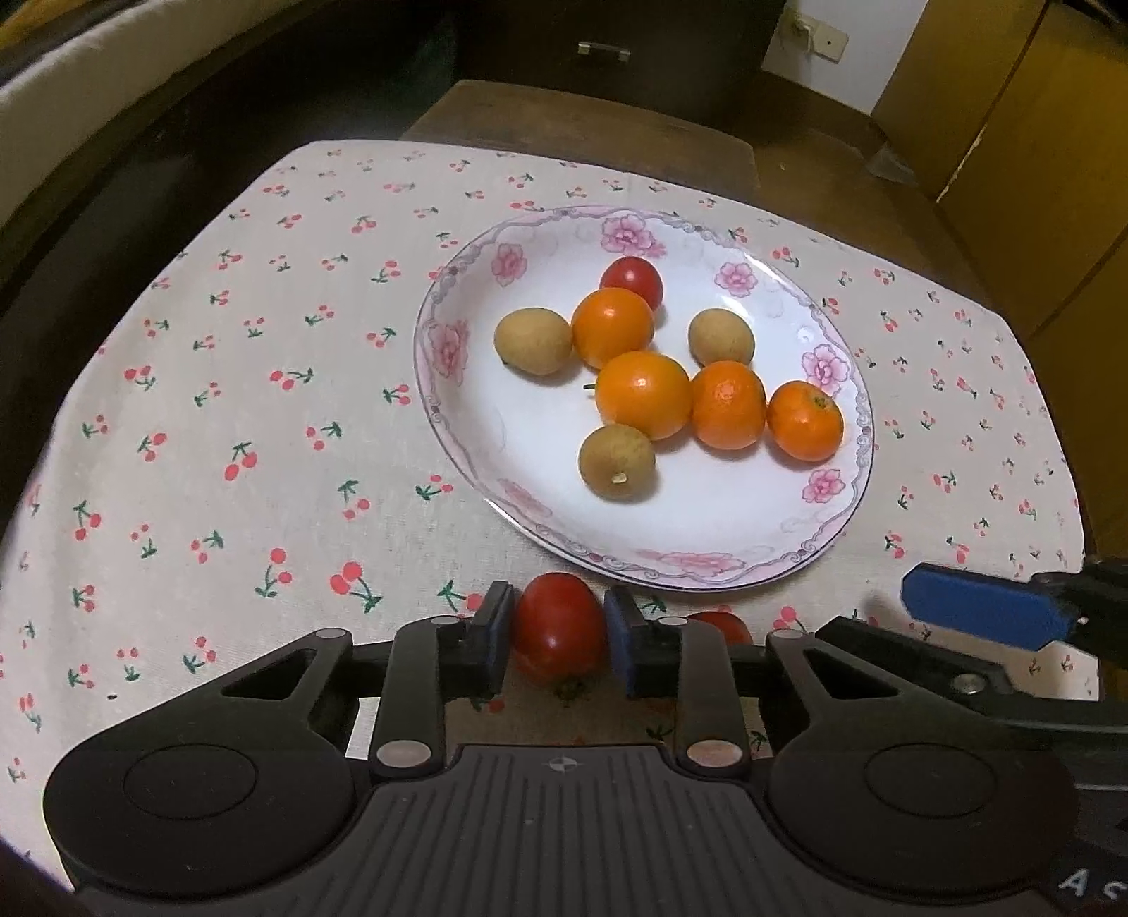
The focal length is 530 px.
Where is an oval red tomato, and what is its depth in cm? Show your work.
Location: (561, 626)
Opposite edges: (552, 572), (565, 687)
Size in pixels = √((565 - 552)² + (687 - 572)²) = 116 px
True size ≈ 3.3 cm
Depth = focal length × true size / size in pixels = 530 × 3.3 / 116 = 15.1 cm
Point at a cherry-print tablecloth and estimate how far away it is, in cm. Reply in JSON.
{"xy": [212, 424], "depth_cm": 17.9}
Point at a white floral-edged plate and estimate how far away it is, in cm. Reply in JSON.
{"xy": [832, 353], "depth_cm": 21.2}
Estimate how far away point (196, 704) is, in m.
0.061
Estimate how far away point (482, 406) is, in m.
0.189
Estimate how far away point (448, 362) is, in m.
0.184
